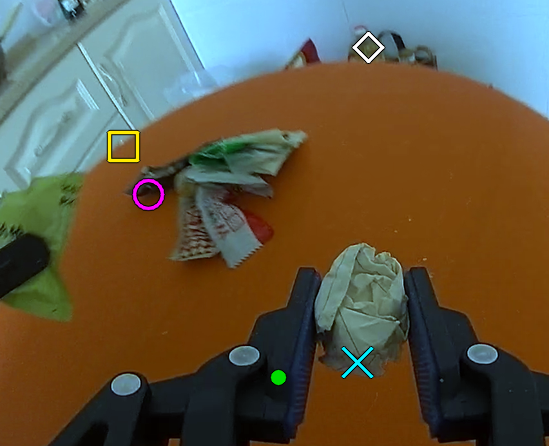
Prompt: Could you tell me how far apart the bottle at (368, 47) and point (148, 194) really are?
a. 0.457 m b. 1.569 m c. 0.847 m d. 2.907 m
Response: c

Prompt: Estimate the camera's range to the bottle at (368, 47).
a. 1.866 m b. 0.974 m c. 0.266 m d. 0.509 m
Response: b

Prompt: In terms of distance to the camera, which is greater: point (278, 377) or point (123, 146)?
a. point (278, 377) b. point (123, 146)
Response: b

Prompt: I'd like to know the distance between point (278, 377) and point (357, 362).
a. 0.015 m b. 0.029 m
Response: b

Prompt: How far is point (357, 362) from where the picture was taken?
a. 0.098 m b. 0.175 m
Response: a

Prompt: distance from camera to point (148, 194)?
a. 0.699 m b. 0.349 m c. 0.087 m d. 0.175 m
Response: b

